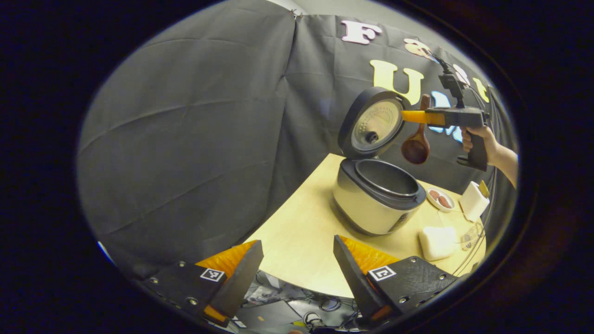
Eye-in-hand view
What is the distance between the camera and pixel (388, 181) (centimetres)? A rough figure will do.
47 cm
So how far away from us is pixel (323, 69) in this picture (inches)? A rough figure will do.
28 in
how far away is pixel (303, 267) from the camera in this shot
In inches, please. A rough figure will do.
10 in
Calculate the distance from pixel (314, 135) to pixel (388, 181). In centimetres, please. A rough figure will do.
61 cm
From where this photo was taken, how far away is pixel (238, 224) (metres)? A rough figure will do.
0.87 m
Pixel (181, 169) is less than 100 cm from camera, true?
yes
